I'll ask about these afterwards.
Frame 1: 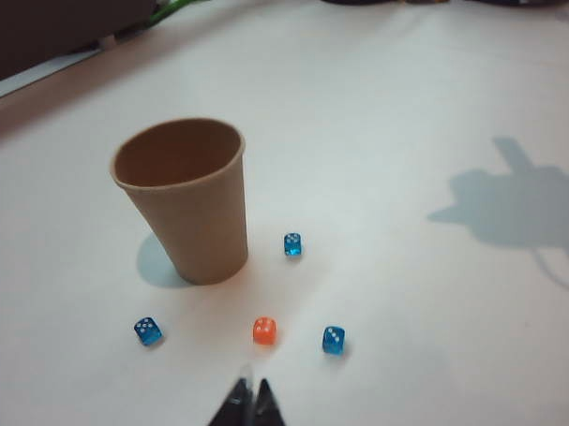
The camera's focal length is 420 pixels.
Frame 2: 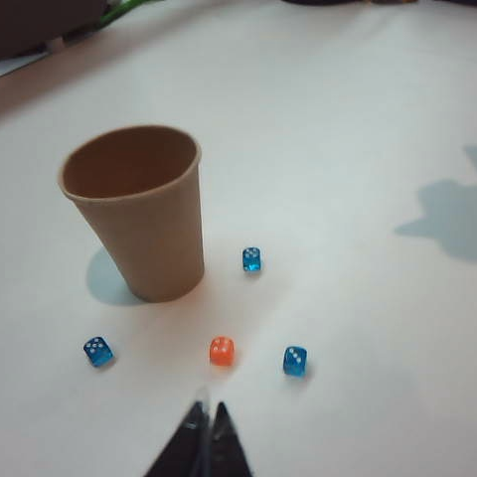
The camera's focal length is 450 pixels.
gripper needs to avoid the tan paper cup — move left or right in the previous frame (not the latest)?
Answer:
right
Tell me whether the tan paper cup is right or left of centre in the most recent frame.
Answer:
left
